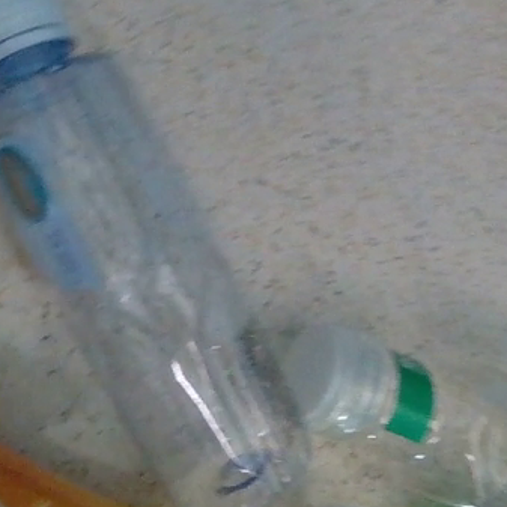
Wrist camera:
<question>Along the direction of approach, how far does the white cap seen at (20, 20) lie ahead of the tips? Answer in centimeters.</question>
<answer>11.6 cm</answer>
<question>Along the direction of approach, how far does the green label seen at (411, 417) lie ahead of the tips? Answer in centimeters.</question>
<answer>8.7 cm</answer>
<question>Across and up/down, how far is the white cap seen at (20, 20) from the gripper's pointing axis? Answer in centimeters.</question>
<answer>7.9 cm to the left, then 3.4 cm up</answer>
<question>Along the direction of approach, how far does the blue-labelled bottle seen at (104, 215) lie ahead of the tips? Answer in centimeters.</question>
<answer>8.4 cm</answer>
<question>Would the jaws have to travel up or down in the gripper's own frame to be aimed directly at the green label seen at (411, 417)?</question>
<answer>down</answer>
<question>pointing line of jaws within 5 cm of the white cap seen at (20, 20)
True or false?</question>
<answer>false</answer>
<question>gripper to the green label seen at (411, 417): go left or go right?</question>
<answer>right</answer>
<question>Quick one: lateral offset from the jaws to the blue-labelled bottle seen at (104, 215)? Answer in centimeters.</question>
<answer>5.1 cm to the left</answer>
